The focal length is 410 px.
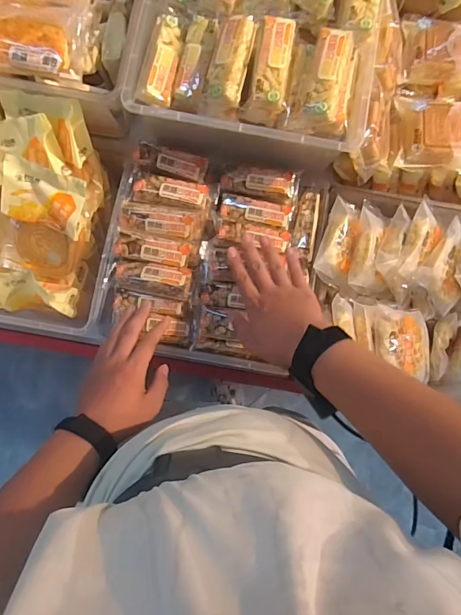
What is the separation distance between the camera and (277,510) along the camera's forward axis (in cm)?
25.5

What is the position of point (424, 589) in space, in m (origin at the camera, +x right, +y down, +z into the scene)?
(0.095, 0.138, 0.201)

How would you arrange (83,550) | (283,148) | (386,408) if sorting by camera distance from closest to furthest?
(83,550), (386,408), (283,148)

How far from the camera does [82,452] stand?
0.427m

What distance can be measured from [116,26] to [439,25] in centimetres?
45.6

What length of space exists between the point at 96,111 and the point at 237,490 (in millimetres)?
496

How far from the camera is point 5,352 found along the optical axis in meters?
1.333

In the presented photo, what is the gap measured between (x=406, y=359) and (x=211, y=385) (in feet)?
2.640

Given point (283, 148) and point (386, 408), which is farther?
point (283, 148)

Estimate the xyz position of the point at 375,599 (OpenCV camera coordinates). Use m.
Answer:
(0.069, 0.139, 0.196)

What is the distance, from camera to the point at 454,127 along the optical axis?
0.553 metres

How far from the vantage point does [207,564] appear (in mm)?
225

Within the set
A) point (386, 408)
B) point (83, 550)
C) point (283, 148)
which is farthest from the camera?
point (283, 148)

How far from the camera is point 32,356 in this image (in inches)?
50.47

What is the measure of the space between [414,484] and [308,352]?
150 mm

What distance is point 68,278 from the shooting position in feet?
2.083

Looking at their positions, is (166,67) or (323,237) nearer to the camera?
(166,67)

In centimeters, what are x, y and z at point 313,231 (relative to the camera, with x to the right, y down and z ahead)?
(12.1, -11.1, 60.0)

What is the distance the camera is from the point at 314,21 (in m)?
0.513

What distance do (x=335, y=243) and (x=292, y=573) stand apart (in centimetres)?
45.5

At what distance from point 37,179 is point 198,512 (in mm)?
467

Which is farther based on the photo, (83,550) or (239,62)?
(239,62)

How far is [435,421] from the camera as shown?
0.337m
